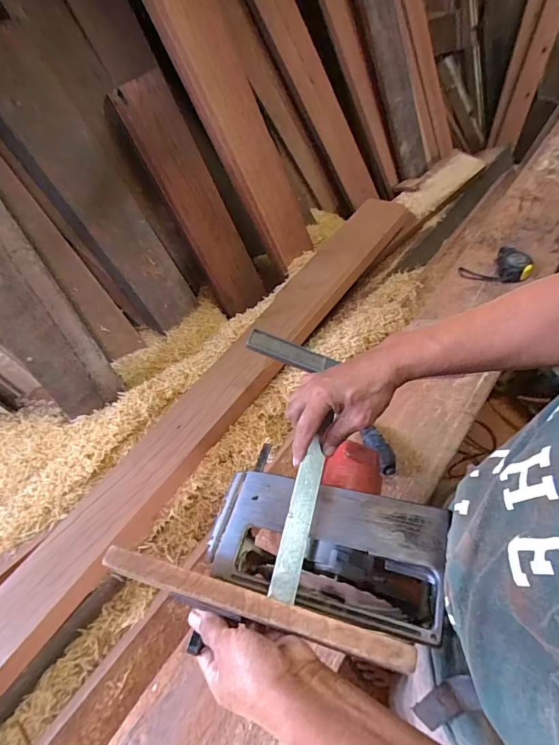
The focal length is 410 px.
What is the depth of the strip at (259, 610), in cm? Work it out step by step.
Edge pixels: (103, 559), (416, 663)
True size ≈ 31.3 cm
Apparent size = √((416 - 103)² + (663 - 559)²) = 330 px
Distance from the camera = focal length × true size / apparent size = 410 × 31.3 / 330 = 38.9 cm
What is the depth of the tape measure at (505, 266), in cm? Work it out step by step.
Edge pixels: (458, 267), (530, 275)
True size ≈ 16.4 cm
Apparent size = √((530 - 458)² + (275 - 267)²) = 72 px
Distance from the camera = focal length × true size / apparent size = 410 × 16.4 / 72 = 93.4 cm
